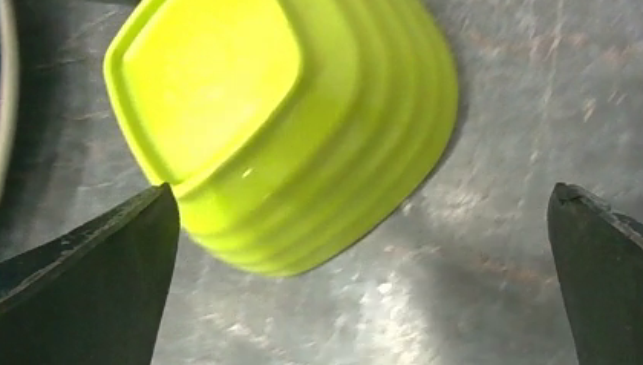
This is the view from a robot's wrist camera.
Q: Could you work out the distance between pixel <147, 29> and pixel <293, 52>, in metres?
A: 0.056
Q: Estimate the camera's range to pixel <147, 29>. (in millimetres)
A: 193
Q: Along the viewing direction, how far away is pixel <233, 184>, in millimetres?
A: 170
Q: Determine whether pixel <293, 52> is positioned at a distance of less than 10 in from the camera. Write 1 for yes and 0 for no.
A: 1
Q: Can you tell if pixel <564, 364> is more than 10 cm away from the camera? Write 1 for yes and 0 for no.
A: 1
